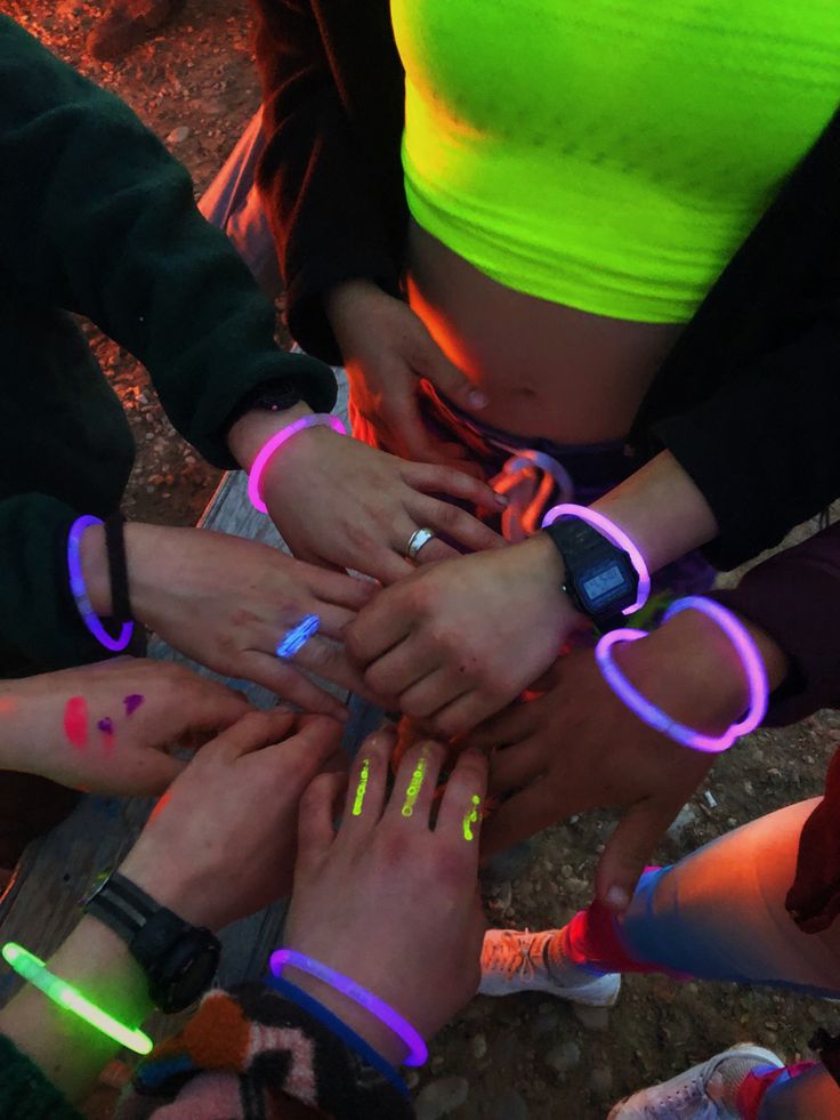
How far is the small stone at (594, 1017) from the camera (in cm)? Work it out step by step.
Edge pixels: (575, 1017), (609, 1017)
Real span ~ 2.5 cm
Apparent span = 609 - 575 = 34 px
Focal length ~ 870 px
Depth = focal length * real span / apparent span = 870 * 2.5 / 34 = 64.0 cm
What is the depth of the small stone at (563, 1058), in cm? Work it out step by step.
Edge pixels: (546, 1057), (580, 1057)
Real span ~ 2.5 cm
Apparent span = 580 - 546 = 34 px
Depth = focal length * real span / apparent span = 870 * 2.5 / 34 = 64.0 cm
